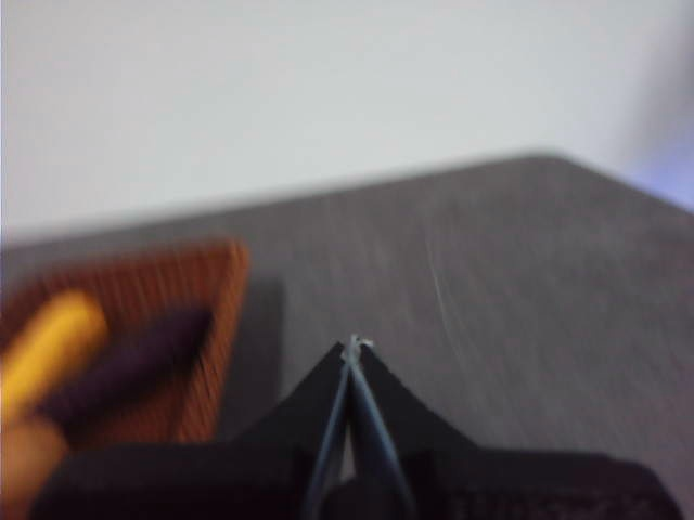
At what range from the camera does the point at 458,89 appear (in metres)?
0.727

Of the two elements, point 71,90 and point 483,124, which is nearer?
point 71,90

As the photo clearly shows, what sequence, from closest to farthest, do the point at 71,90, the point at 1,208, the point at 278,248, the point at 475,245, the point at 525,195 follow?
the point at 475,245 < the point at 278,248 < the point at 525,195 < the point at 71,90 < the point at 1,208

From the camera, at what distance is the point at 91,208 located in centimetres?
71.0

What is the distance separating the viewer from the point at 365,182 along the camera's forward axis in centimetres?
73.0

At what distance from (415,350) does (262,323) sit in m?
0.135

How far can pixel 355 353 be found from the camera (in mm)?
121

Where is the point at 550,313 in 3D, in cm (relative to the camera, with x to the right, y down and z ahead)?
(15.1, 4.3, 37.9)

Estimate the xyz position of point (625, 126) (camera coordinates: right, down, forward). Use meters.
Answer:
(0.440, -0.217, 0.803)

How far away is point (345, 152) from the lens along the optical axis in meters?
0.739

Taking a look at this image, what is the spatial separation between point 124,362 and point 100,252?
34.6 cm

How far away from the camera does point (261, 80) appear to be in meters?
0.676

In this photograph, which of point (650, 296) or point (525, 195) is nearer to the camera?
point (650, 296)

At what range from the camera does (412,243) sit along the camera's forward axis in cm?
52.1

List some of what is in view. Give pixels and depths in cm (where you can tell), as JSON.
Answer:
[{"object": "dark purple eggplant", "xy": [131, 363], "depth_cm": 31.3}, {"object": "corn", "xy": [49, 342], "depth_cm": 33.9}, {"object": "potato", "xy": [22, 466], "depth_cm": 22.6}, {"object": "basket", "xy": [216, 314]}]

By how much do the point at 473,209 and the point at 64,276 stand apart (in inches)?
16.74

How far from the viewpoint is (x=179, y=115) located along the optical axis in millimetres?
677

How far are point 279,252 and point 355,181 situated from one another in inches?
9.59
